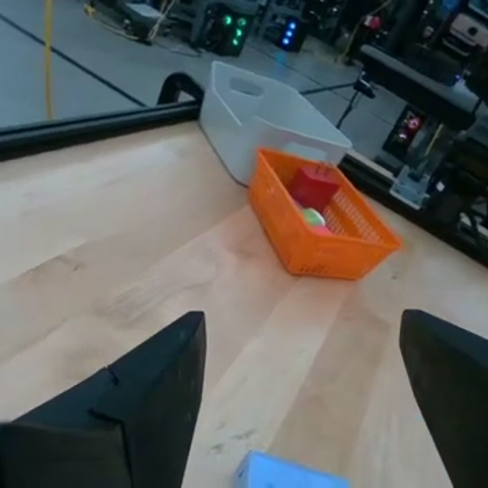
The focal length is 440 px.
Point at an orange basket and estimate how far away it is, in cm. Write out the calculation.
Position in the image: (343, 255)
Endpoints: (256, 154), (362, 276)
Apparent size = sqrt((362 - 256)**2 + (276 - 154)**2) = 162 px
Actual size ~ 16.2 cm
Distance = focal length * actual size / apparent size = 440 * 16.2 / 162 = 44.0 cm
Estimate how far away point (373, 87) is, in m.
1.118
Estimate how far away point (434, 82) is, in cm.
99.0
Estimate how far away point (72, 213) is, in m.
0.346
